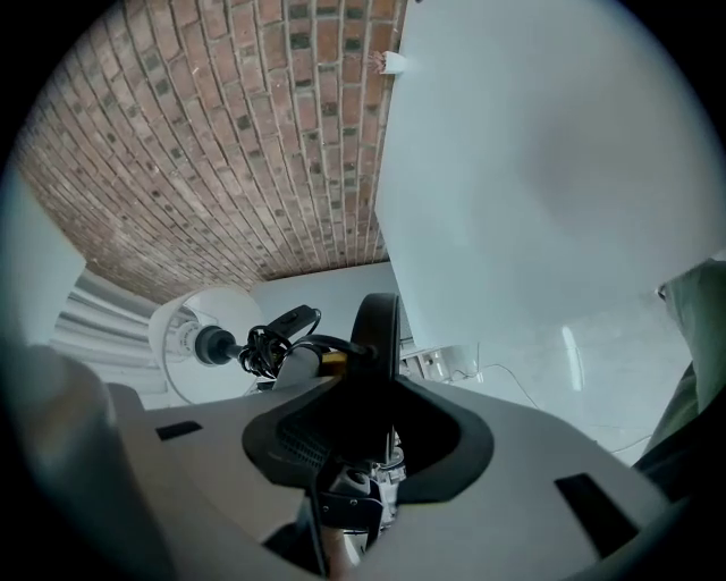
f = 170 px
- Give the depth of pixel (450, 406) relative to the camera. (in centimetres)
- 6.2 centimeters
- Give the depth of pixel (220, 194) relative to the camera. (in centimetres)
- 45.1 centimeters
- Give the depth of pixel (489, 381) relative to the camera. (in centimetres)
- 105.5 centimeters
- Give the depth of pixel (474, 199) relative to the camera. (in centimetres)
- 21.6 centimeters
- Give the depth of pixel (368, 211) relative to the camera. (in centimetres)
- 73.6 centimeters
